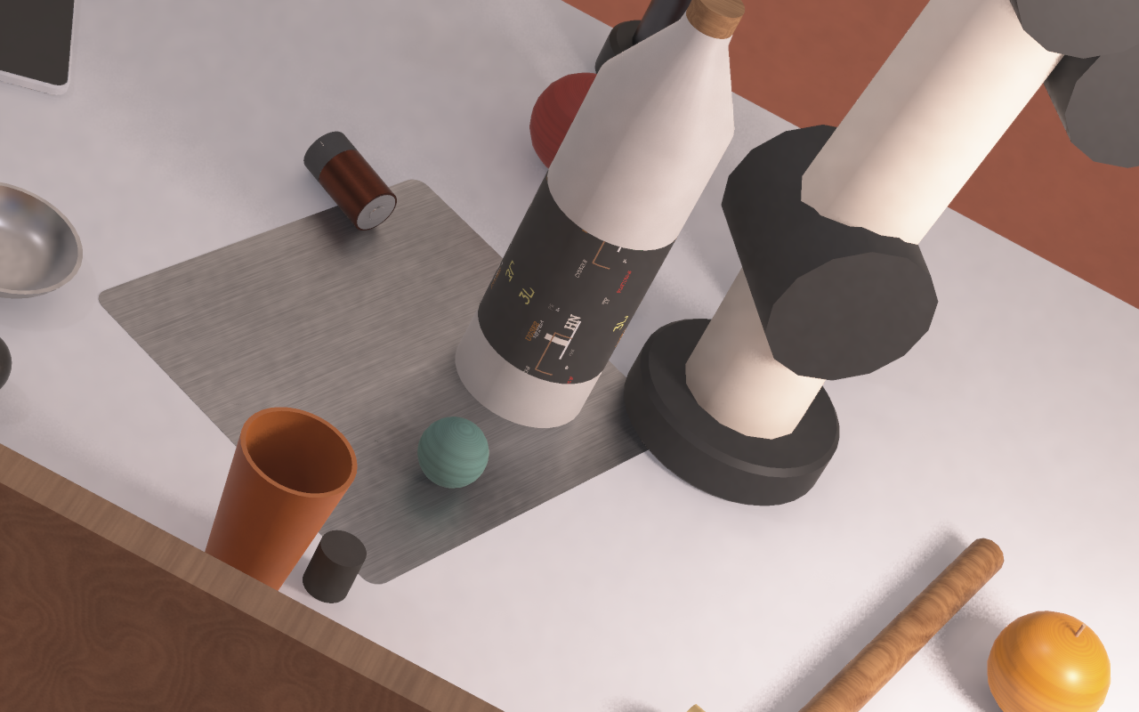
Operator: Find the depth of point (1042, 625).
Robot: ~1.81 m
Operator: What distance separates the bottle at (603, 220) from the camera?
Robot: ~1.75 m
Operator: Checking: how far is the ball at (453, 452) from my camera right now?
Robot: ~1.76 m
Operator: The cap at (334, 566) and the bottle at (603, 220): distance?
Robot: ~0.27 m
Operator: distance camera point (984, 454)
Robot: ~2.02 m
Operator: Based on this photo, what's the distance between the ball at (453, 452) and the battery at (350, 181)?
Robot: ~0.25 m
